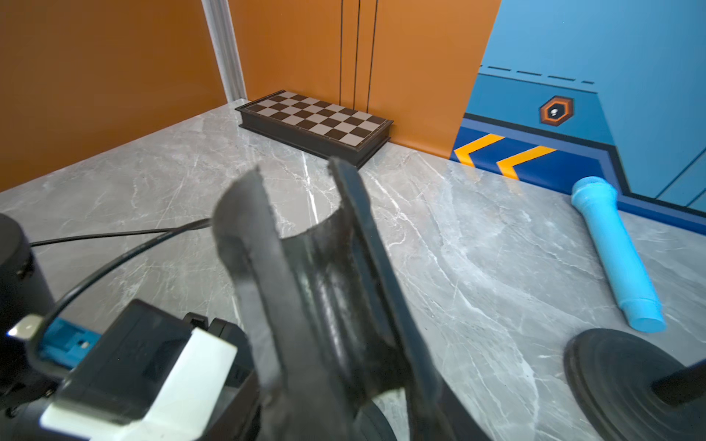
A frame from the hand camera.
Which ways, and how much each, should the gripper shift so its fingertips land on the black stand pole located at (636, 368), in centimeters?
It needs 25.4 cm to the right, 12.1 cm down and 7.8 cm forward.

